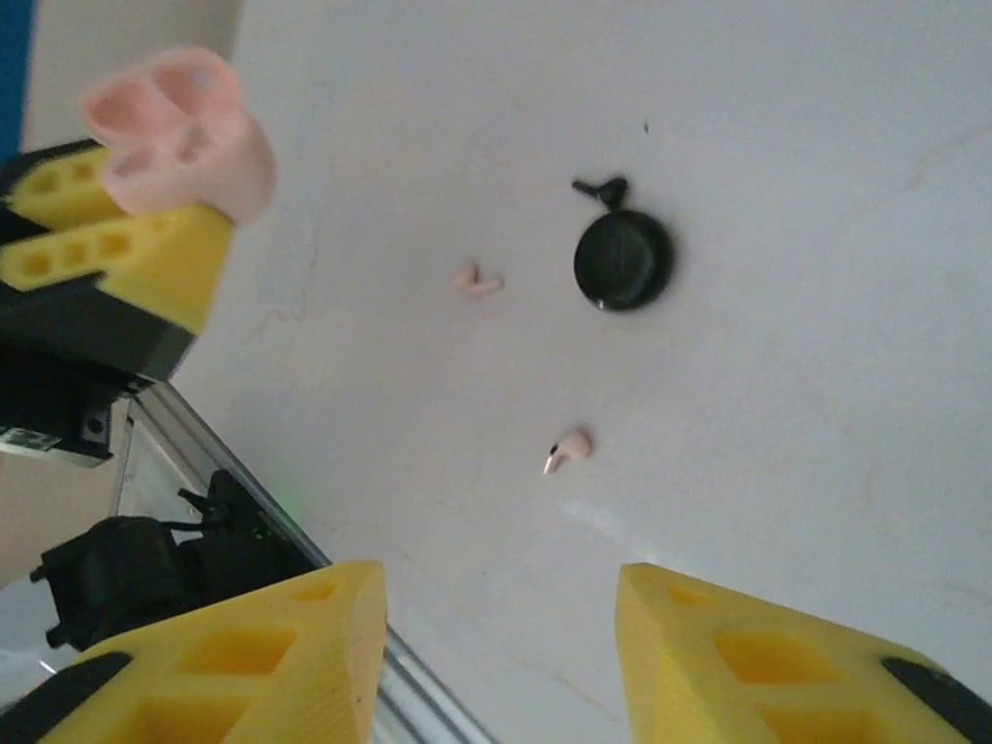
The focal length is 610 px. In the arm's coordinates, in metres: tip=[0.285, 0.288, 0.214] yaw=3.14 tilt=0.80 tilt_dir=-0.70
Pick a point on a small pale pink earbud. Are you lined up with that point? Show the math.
Small pale pink earbud: pixel (574, 445)
Spot straight below the gripper: (800, 459)
Offset right in the image ≈ -0.106 m
Offset up in the image ≈ 0.000 m
Image right, in the arm's axes = (cos(yaw), sin(yaw)) = (cos(3.14), sin(3.14)) = (-1.000, 0.002)
Image up, in the arm's axes = (-sin(yaw), cos(yaw)) = (-0.002, -1.000)
Move = offset right × image right + offset up × image up = -0.106 × (-1.000, 0.002) + 0.000 × (-0.002, -1.000) = (0.106, 0.000) m
New position = tip + move = (0.285, 0.288) + (0.106, 0.000) = (0.391, 0.288) m
Length of the move = √(0.106² + 0.000²) = 0.106 m
Lined up (within 0.02 m)? 0.106 ≥ 0.02, so no
